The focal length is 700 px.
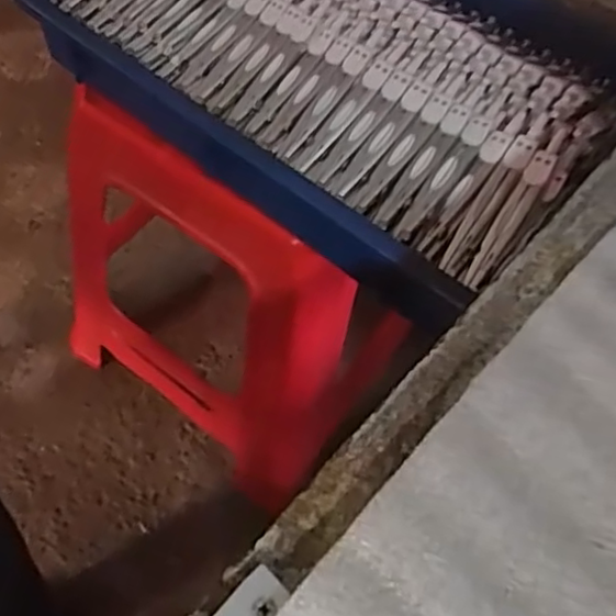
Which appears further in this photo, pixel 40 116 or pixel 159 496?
pixel 40 116

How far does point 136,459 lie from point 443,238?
22.95 inches

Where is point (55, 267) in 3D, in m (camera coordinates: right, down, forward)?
(-0.381, -0.060, 1.012)

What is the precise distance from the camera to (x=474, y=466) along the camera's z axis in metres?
0.24

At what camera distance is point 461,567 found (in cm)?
23.2

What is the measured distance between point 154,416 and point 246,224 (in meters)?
0.47

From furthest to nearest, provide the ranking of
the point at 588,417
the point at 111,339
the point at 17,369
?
the point at 17,369 > the point at 111,339 > the point at 588,417

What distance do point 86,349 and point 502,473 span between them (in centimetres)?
75.9

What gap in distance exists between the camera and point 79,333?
2.917 feet

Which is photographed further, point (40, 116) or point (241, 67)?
point (40, 116)

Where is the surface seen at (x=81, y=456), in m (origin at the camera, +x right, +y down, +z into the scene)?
(-0.288, 0.185, 0.886)

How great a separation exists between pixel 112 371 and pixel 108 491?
153mm

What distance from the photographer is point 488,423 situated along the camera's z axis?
0.830 feet

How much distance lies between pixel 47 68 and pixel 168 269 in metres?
0.47

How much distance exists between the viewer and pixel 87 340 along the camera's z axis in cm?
89.4

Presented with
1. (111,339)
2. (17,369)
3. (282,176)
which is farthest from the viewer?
(17,369)

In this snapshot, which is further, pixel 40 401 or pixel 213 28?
pixel 40 401

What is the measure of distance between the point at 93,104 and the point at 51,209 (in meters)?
0.56

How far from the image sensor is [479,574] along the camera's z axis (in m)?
0.23

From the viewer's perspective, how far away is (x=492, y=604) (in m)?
0.23

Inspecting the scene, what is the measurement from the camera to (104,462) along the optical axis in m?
0.89

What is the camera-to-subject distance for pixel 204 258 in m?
1.03

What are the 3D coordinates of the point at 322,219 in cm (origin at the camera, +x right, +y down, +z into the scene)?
(0.8, -5.5, 42.9)
